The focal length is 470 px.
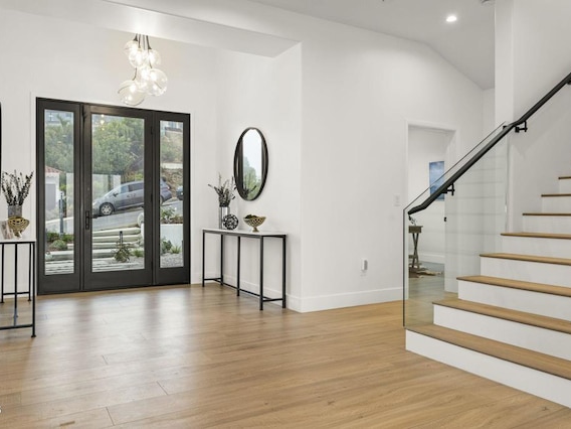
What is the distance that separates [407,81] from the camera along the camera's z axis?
5731 mm

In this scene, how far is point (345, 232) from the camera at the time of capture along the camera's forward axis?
5.22 metres

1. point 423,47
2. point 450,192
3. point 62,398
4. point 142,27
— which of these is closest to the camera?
point 62,398

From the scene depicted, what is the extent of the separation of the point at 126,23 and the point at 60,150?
2.27m

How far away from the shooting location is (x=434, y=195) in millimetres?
3599

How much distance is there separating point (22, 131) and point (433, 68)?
5.15 m

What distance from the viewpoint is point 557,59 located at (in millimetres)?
4389

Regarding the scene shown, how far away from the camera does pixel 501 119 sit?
4.31m

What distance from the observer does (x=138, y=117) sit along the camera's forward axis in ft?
20.9

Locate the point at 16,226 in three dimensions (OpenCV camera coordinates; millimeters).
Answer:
(-2265, 98, 3914)

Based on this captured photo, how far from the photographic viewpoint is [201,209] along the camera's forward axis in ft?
22.3

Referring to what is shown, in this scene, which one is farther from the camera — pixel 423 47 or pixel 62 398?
pixel 423 47

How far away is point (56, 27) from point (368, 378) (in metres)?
5.63

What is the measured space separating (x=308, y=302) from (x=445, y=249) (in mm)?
1730

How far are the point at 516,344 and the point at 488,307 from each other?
0.40 metres

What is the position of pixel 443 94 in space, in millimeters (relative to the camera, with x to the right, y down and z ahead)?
(2048, -1554, 6086)

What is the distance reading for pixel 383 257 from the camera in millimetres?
5500

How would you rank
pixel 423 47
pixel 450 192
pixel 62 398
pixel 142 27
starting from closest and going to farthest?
pixel 62 398 < pixel 450 192 < pixel 142 27 < pixel 423 47

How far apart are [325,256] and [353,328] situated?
1034mm

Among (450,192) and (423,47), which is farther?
(423,47)

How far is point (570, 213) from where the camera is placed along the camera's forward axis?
3965 millimetres

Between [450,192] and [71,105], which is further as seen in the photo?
[71,105]

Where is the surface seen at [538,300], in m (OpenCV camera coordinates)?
(1.71, 0.58, 3.18)
